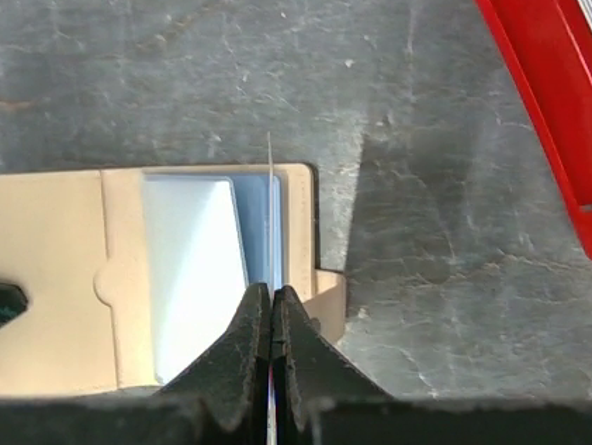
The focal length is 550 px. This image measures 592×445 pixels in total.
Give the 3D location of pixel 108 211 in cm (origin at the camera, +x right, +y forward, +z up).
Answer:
(-8.2, 23.8, 0.5)

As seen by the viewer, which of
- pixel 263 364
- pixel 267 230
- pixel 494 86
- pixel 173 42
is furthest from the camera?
pixel 173 42

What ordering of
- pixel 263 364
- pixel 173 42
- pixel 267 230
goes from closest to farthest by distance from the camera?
pixel 263 364
pixel 267 230
pixel 173 42

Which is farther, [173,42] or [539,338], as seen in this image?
[173,42]

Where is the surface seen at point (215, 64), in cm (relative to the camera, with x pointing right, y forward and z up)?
(-3.4, 23.2, 6.7)

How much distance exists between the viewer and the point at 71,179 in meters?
0.23

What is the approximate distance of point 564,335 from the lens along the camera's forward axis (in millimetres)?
190

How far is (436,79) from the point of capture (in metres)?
0.20

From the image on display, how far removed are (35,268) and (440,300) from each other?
16.7cm

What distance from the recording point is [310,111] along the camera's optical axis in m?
0.22

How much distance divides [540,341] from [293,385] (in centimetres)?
14.1

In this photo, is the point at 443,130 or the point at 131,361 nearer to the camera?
the point at 443,130

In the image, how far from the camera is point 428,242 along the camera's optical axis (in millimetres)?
205

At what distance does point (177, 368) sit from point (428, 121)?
149mm

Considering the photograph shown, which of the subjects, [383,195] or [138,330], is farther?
[138,330]

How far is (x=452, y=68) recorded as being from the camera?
0.20 metres

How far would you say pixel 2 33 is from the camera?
280 millimetres

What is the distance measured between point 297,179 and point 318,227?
21 millimetres

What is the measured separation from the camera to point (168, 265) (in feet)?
0.77

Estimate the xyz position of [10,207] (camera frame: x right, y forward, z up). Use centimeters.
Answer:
(-11.9, 22.5, 0.6)

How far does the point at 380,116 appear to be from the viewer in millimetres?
207

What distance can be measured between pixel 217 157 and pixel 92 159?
7.1 cm

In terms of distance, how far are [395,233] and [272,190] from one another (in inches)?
1.98
